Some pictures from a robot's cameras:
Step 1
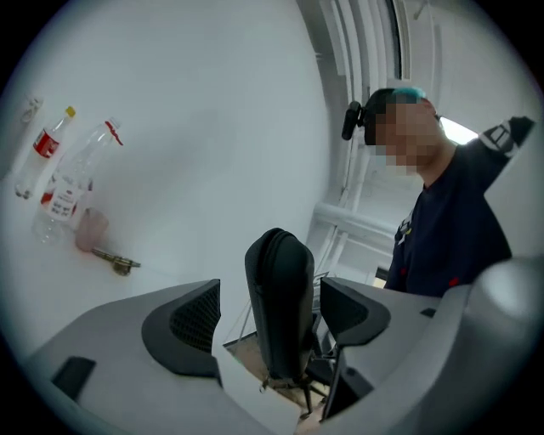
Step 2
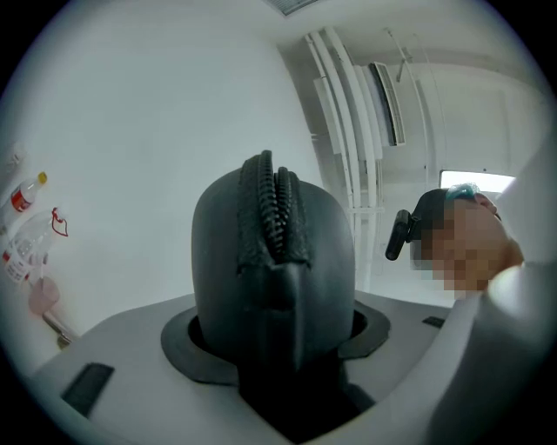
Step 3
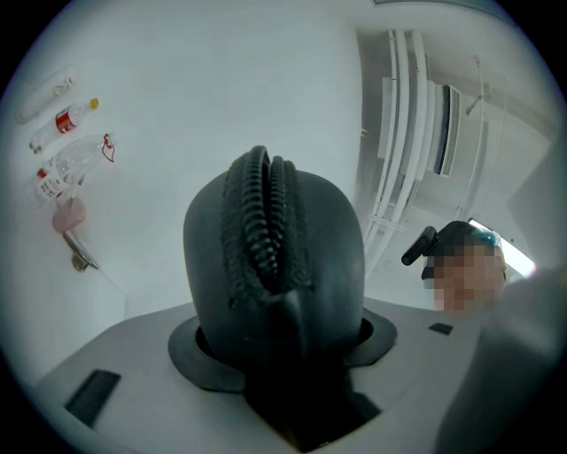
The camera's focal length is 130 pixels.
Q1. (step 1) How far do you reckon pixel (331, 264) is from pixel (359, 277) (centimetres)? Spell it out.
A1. fifty-one centimetres

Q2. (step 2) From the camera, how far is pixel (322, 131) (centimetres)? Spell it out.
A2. one hundred forty-two centimetres

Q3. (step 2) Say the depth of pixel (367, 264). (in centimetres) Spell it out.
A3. one hundred fifty-four centimetres

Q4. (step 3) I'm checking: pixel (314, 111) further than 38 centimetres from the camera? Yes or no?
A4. yes

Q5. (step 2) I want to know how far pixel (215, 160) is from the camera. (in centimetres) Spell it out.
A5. forty-seven centimetres

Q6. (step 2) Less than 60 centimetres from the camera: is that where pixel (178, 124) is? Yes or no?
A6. yes

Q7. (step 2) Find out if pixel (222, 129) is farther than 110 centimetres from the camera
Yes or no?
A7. no

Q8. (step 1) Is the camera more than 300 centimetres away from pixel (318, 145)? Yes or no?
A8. no

